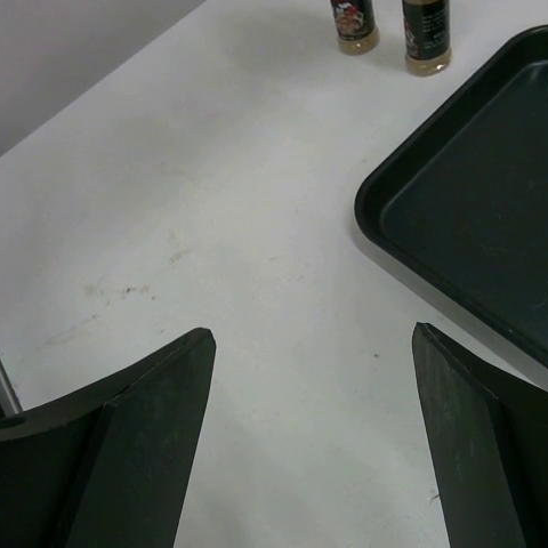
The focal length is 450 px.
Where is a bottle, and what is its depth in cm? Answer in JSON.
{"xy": [437, 56], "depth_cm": 37.8}
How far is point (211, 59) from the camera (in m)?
0.48
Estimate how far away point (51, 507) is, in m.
0.06
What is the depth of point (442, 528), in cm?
24.0
